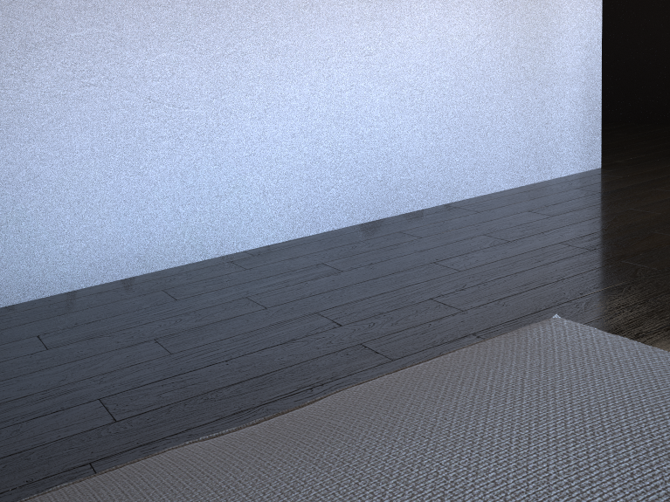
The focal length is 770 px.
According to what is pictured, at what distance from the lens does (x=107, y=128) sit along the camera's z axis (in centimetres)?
279

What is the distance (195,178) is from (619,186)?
2043mm

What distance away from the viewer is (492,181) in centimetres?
384

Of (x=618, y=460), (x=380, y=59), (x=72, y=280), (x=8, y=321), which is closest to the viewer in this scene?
(x=618, y=460)

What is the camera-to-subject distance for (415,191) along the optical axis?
11.8 feet

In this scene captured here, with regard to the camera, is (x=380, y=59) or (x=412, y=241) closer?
(x=412, y=241)

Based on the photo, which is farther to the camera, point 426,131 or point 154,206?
point 426,131

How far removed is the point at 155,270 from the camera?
118 inches

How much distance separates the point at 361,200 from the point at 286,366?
1545 millimetres

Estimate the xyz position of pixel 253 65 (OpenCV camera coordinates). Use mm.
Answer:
(-322, -736, 3050)

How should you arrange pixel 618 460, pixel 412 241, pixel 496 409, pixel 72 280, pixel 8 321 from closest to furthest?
pixel 618 460, pixel 496 409, pixel 8 321, pixel 72 280, pixel 412 241

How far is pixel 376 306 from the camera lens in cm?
240

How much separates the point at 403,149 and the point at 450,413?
272cm

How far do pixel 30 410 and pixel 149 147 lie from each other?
4.21 feet

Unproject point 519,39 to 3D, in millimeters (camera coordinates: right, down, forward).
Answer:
(884, -1016, 3764)

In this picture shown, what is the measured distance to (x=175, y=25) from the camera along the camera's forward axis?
2.85m

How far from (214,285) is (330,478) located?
80.0 inches

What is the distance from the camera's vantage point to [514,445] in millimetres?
782

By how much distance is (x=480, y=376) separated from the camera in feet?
3.25

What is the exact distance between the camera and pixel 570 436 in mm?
795

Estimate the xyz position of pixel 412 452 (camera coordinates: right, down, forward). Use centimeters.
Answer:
(8, 20, 79)

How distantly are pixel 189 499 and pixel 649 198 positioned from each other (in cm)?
314

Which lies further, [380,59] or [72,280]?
[380,59]
